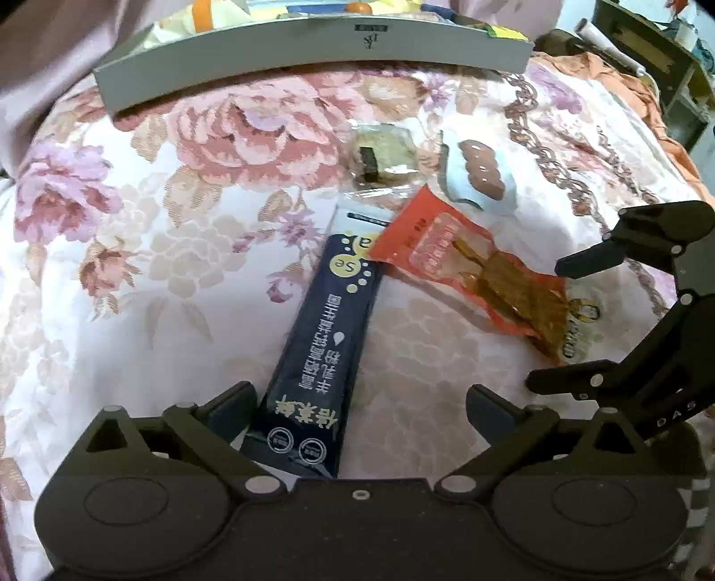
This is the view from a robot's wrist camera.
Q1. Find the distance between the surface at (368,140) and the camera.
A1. roughly 8.2 in

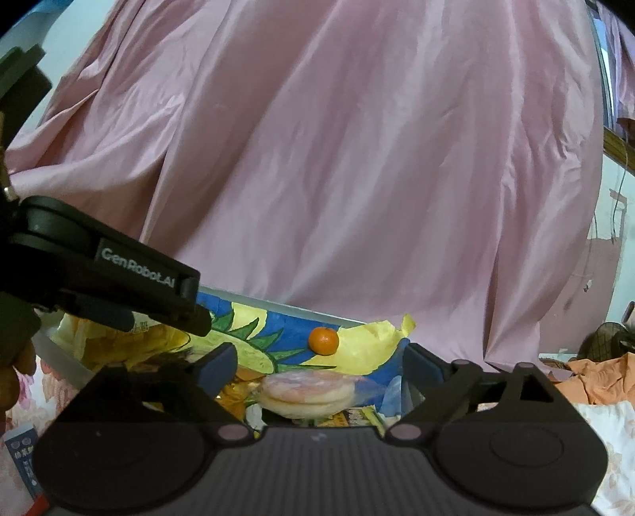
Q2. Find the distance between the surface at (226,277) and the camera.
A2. roughly 17.4 in

